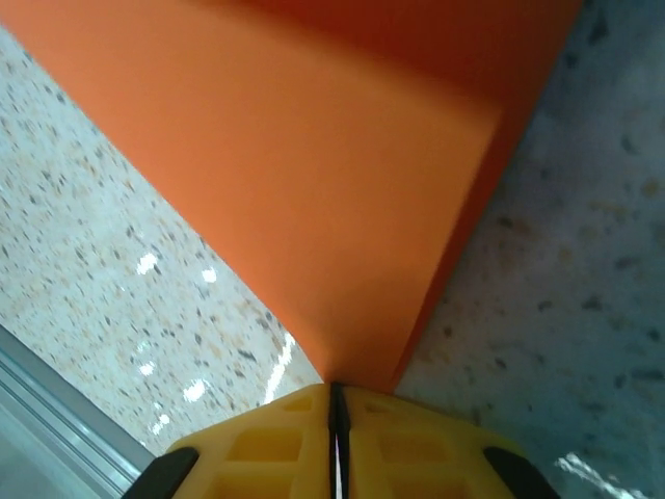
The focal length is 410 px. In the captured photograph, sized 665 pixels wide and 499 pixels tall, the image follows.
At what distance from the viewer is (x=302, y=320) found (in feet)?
0.28

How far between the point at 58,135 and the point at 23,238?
0.203 ft

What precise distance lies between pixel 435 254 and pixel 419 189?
1.0 centimetres

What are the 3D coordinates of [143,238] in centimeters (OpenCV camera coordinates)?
(-5.0, -0.4, 10.6)

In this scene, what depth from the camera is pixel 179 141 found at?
0.08 metres

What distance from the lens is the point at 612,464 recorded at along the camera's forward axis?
65 millimetres

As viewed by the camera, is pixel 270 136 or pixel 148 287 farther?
pixel 148 287

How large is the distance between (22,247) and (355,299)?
0.465ft

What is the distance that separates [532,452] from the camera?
0.07 metres

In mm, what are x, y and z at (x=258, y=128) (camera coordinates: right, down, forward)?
(-13, -22, 71)

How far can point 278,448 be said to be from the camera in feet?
0.23

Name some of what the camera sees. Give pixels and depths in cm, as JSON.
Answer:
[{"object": "paper", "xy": [312, 187], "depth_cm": 7.0}]

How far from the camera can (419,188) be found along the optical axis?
0.06 meters

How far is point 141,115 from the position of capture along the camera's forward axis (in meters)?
0.09

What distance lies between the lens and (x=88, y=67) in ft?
0.29

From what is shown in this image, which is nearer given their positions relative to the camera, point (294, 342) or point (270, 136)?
point (270, 136)

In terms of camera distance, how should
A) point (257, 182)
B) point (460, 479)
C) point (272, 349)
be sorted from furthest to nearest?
point (272, 349), point (257, 182), point (460, 479)
